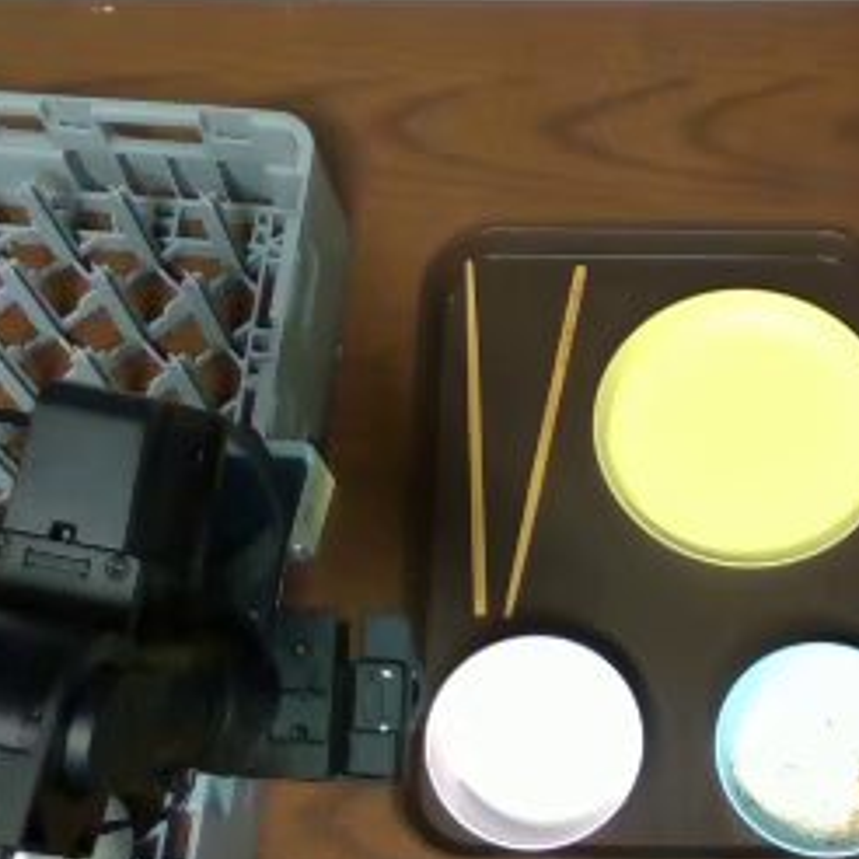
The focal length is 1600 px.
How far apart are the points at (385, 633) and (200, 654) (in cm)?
8.6
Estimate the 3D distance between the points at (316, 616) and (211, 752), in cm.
6.2
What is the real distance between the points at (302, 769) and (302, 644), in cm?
4.6
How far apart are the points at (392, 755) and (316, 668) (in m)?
0.045
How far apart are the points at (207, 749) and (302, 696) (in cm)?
4.5
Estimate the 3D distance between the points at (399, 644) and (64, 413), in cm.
17.3
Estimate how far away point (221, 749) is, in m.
0.563
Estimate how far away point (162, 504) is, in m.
0.494
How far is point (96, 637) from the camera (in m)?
0.434
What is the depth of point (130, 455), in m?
0.472
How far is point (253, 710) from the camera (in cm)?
57.0
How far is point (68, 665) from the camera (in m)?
0.421
